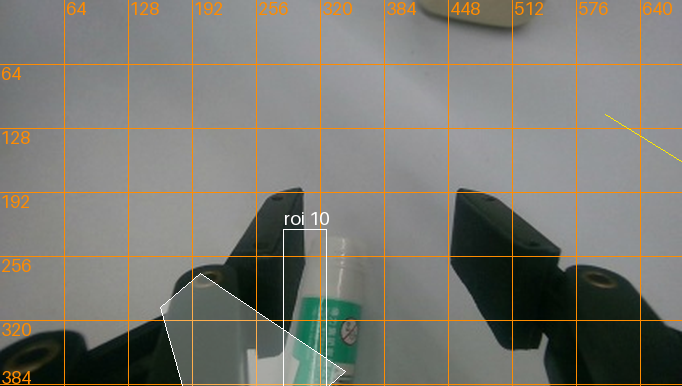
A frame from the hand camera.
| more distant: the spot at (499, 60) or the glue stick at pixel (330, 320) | spot at (499, 60) |
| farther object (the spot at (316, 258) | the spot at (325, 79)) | spot at (325, 79) |
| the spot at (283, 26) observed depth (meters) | 0.23 |
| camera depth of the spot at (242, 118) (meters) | 0.20 |
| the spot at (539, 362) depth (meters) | 0.14 |
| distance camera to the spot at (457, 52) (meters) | 0.22 |
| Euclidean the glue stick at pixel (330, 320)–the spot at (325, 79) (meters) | 0.14 |
